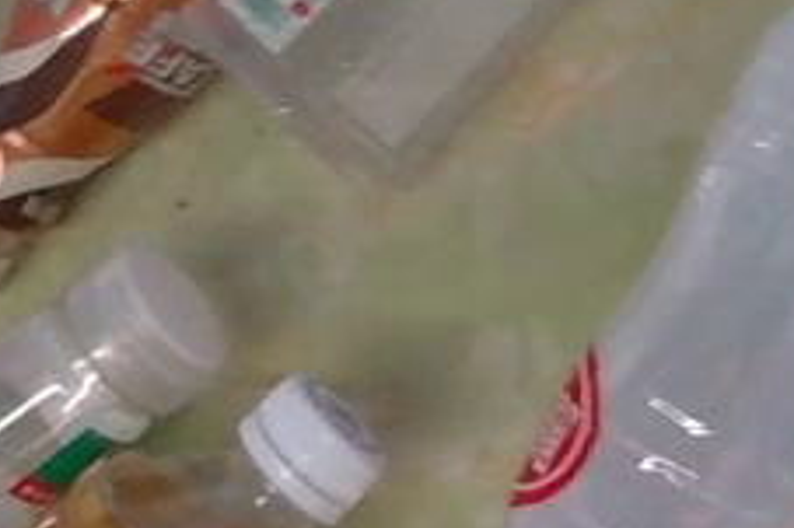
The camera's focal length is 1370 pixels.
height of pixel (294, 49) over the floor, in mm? 59 millimeters
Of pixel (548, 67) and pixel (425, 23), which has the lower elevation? pixel (548, 67)
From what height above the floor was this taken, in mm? 294 millimeters
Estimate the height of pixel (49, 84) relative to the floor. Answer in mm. 45 millimeters
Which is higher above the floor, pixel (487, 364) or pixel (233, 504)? pixel (233, 504)
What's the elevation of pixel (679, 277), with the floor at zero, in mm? 51 millimeters
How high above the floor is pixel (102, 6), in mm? 52 millimeters
